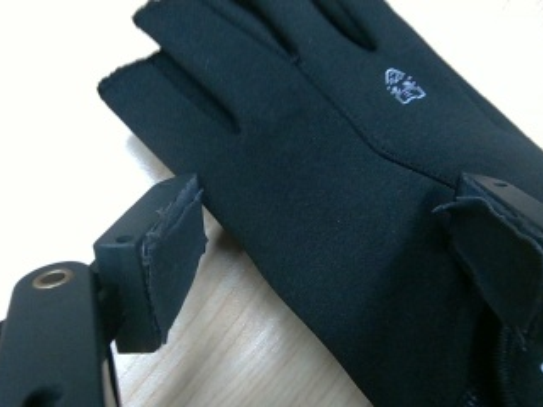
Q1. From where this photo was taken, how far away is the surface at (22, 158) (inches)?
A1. 4.7

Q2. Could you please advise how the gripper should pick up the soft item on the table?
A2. Pinch a fold of the fabric gently but firmly, and lift it slowly so that it doesn't slip.

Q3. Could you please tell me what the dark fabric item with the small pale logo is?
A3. It is a glove.

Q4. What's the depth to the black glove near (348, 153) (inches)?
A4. 4.1

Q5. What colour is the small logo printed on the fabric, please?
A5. The logo is white or pale grey.

